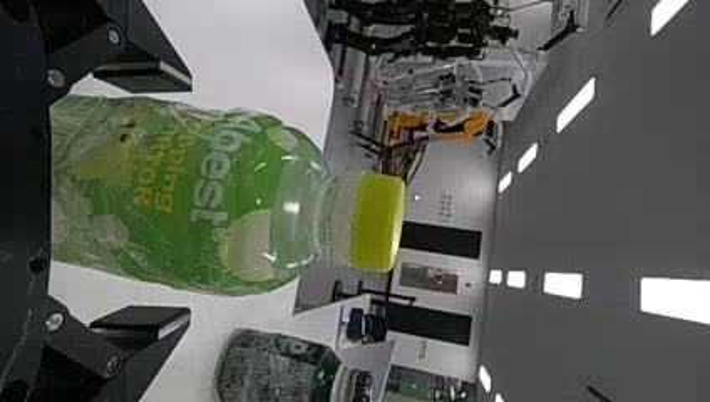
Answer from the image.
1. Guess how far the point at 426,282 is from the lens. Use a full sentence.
The depth of the point at 426,282 is 784.7 centimeters.
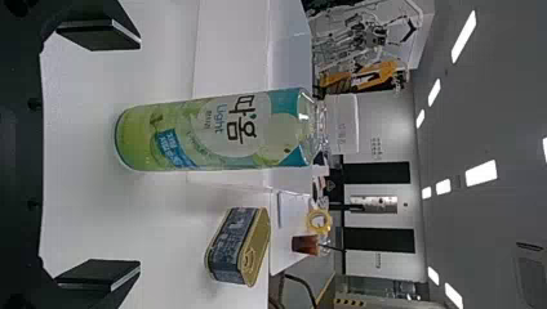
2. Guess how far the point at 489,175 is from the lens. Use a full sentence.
The depth of the point at 489,175 is 402.1 centimeters.
